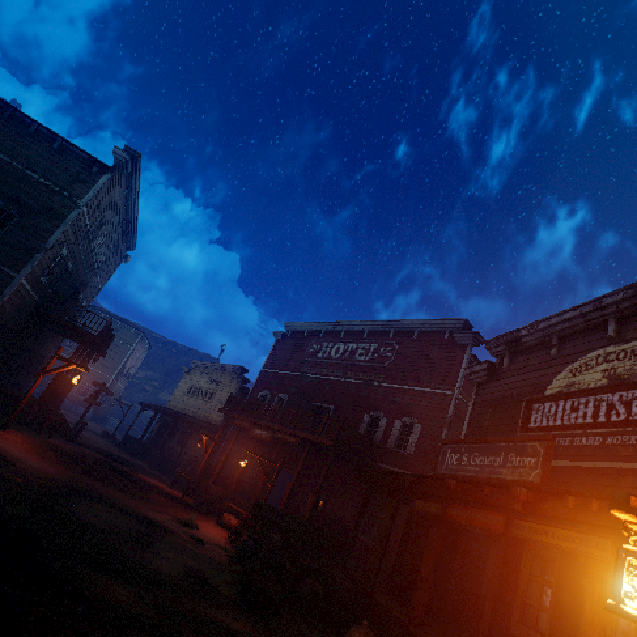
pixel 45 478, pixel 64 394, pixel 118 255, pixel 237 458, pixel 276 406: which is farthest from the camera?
pixel 118 255

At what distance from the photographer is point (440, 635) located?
887 cm

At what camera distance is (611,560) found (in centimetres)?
528

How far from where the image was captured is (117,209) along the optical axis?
2283 centimetres

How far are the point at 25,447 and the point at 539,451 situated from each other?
14932 millimetres

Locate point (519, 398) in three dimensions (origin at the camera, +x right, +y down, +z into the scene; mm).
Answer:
(5505, 2161, 11602)

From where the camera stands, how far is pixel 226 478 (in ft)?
82.8

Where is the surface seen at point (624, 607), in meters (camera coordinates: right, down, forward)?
(1.86, 1.75, 2.65)

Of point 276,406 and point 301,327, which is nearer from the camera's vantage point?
point 276,406

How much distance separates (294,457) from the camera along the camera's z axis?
24.0 metres

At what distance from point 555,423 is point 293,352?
2119 cm

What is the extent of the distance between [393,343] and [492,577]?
49.4 feet

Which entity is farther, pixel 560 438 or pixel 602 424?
pixel 560 438

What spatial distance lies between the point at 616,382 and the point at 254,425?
19.4 meters

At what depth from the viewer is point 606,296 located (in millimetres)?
9780

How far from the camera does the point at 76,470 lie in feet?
46.8

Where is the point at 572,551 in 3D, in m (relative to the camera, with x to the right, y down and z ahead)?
(3.41, 3.12, 5.82)

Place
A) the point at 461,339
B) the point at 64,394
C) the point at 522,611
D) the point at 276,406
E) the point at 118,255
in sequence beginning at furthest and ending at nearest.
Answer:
1. the point at 118,255
2. the point at 64,394
3. the point at 276,406
4. the point at 461,339
5. the point at 522,611

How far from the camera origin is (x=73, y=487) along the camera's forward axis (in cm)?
1166

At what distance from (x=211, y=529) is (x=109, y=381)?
124ft

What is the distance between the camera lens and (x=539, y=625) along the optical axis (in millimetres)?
11615

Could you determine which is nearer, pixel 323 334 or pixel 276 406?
pixel 276 406

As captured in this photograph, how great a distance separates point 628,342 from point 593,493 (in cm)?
501
